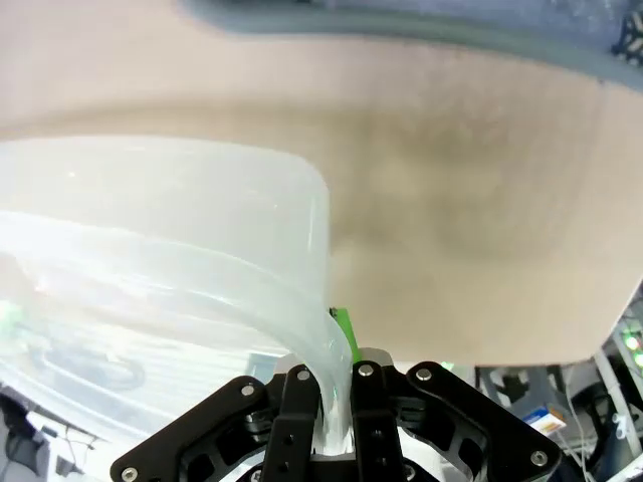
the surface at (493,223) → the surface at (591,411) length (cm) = 230.6
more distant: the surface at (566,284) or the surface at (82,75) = surface at (566,284)
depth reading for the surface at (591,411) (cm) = 162.7
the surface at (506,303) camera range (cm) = 26.8
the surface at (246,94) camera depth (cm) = 19.4
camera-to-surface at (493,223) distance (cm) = 22.9
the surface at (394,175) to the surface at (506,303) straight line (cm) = 14.8
